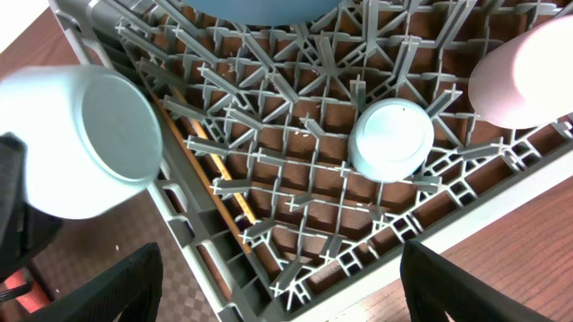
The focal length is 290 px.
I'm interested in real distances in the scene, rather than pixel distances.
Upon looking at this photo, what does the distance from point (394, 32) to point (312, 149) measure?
15.6 cm

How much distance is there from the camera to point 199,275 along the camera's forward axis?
0.261m

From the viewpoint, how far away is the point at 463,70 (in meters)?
0.293

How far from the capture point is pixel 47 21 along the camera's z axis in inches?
18.50

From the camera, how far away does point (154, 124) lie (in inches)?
9.92

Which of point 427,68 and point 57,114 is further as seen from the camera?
point 427,68

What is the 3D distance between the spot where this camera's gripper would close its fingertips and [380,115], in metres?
0.161

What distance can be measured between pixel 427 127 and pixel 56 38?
0.560 m

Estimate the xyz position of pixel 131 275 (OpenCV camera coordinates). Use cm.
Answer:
(-3.9, 3.0, 7.4)

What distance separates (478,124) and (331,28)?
0.618 ft

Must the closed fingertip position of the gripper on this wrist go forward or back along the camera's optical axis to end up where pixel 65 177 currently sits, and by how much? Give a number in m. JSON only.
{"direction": "forward", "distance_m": 0.091}

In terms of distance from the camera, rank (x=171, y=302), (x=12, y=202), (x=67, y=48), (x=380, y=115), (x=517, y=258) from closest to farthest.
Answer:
1. (x=12, y=202)
2. (x=380, y=115)
3. (x=517, y=258)
4. (x=171, y=302)
5. (x=67, y=48)

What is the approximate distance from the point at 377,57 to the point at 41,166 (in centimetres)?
31.2

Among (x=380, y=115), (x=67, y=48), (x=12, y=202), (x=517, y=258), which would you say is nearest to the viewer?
(x=12, y=202)

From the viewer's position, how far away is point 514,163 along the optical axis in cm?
27.1

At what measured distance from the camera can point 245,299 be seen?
29.1 centimetres

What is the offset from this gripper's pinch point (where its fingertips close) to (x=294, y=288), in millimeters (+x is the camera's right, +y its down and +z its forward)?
(12, 107, 225)

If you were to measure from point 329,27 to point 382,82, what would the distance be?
0.305 feet

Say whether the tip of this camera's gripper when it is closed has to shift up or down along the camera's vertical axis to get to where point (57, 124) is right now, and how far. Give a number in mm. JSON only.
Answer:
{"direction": "up", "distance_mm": 56}

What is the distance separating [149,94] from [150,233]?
0.611ft

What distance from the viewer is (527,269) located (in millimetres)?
278

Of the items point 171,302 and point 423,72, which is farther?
point 171,302

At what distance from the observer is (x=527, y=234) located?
28.0cm

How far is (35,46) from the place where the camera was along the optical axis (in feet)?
1.554

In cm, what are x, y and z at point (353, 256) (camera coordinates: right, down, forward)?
(7.4, 10.3, 31.0)

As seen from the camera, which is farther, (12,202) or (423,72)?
(423,72)

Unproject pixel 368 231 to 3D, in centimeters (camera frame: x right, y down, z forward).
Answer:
(9.2, 7.7, 31.4)
